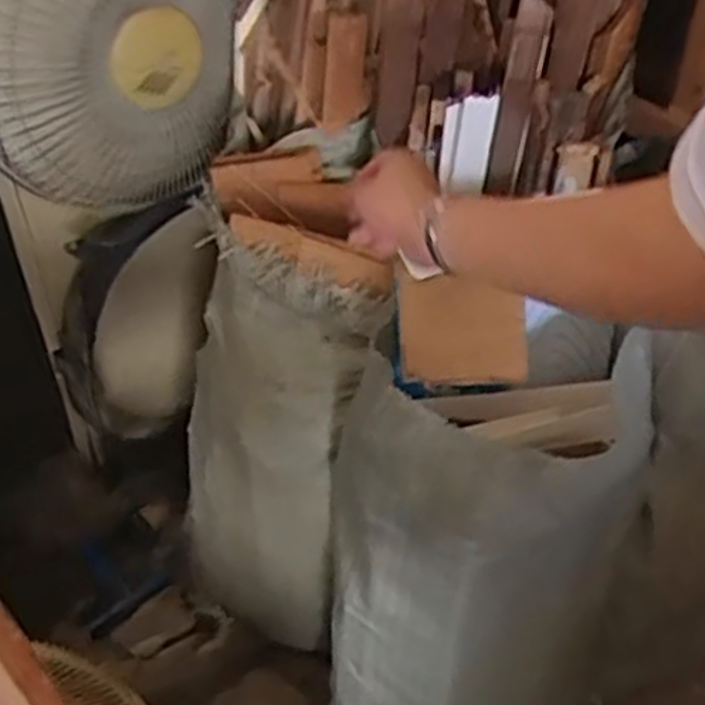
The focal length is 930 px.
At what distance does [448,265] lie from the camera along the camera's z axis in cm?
64.5

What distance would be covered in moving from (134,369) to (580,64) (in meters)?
0.870

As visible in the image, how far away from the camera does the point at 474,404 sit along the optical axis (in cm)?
104.7

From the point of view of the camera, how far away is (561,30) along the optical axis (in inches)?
42.97

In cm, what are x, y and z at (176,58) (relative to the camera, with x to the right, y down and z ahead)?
(-21.9, -36.6, 118.2)

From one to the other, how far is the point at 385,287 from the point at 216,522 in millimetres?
487

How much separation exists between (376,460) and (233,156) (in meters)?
0.453

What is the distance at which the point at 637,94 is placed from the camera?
1.254m

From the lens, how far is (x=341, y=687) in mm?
1154

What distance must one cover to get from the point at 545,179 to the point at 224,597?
77.7 centimetres

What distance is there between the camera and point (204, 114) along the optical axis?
1.276 m

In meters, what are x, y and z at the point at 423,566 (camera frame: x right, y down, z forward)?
(0.079, 0.240, 1.035)

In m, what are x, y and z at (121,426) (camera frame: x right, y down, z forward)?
(-0.401, 0.129, 1.620)

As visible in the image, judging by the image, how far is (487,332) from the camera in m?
0.959

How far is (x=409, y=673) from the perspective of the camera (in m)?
1.106

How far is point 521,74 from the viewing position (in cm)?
105.0

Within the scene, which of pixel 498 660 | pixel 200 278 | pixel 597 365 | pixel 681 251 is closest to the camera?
pixel 681 251

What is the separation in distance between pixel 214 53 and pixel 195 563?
0.764m

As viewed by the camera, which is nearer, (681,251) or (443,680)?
(681,251)

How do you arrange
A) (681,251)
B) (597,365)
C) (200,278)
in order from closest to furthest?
(681,251) → (597,365) → (200,278)

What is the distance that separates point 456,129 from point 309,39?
0.697ft

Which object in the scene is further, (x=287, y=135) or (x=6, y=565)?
(x=6, y=565)
